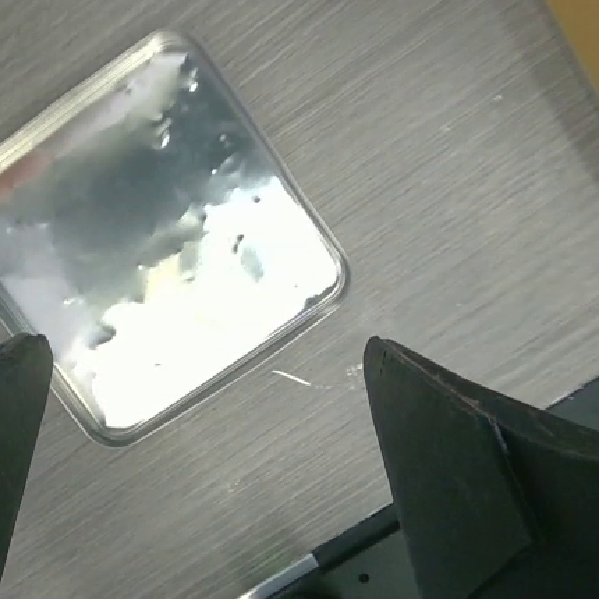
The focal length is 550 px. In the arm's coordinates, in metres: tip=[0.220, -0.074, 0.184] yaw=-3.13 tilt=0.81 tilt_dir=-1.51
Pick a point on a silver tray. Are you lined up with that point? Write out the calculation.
Silver tray: pixel (138, 230)
Going straight down, the gripper lands at: (222, 290)
Error right in the picture ≈ -0.050 m
Error up in the picture ≈ 0.035 m
Picture right, in the arm's axes = (cos(yaw), sin(yaw)) = (cos(-3.13), sin(-3.13)) = (-1.000, -0.012)
Picture up, in the arm's axes = (-sin(yaw), cos(yaw)) = (0.012, -1.000)
Move = error right × picture right + error up × picture up = -0.050 × (-1.000, -0.012) + 0.035 × (0.012, -1.000) = (0.050, -0.034) m
Target = tip + move = (0.220, -0.074) + (0.050, -0.034) = (0.270, -0.108) m
Distance to move = √(0.050² + (-0.034)²) = 0.060 m
Lined up (within 0.02 m)? 0.060 ≥ 0.02, so no
